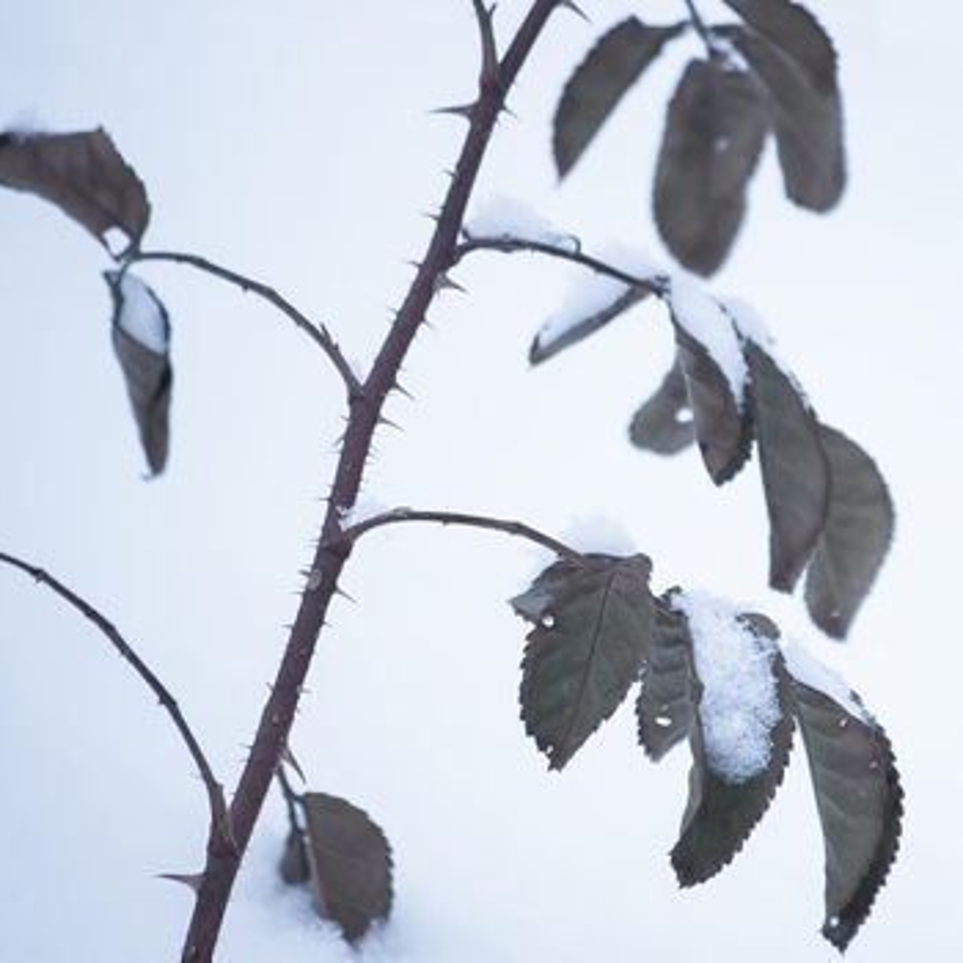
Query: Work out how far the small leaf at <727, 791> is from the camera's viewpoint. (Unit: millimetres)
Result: ~257mm
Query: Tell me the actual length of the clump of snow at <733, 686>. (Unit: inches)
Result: ~1.0in
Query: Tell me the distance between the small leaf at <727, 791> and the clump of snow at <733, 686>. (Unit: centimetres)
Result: ~1.5cm
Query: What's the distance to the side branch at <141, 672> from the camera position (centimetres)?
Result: ~27.6cm
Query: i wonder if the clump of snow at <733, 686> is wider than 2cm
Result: No
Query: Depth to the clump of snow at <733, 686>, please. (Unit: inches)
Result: ~10.4in
